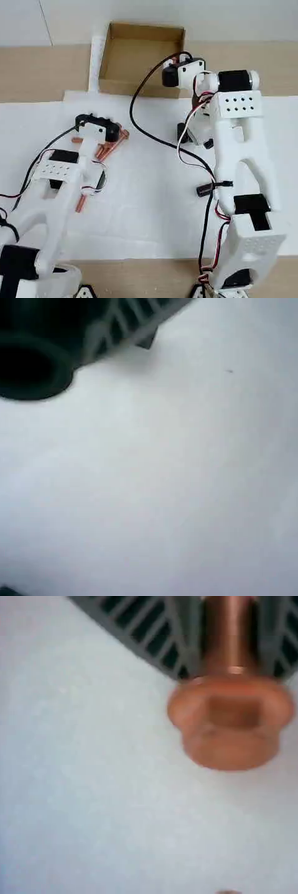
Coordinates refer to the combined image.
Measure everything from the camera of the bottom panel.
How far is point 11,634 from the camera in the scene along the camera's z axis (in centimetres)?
12.0

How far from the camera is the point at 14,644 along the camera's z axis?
0.122 meters

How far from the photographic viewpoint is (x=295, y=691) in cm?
11.9

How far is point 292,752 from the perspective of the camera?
5.05 inches

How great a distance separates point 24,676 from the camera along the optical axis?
12.5 cm
